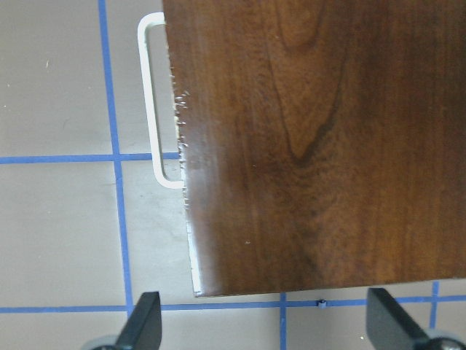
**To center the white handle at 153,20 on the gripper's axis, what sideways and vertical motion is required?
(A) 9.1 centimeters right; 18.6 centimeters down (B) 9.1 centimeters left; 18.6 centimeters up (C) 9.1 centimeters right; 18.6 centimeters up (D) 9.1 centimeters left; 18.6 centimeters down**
(B)

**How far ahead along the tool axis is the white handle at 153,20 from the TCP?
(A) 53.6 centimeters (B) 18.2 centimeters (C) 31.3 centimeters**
(B)

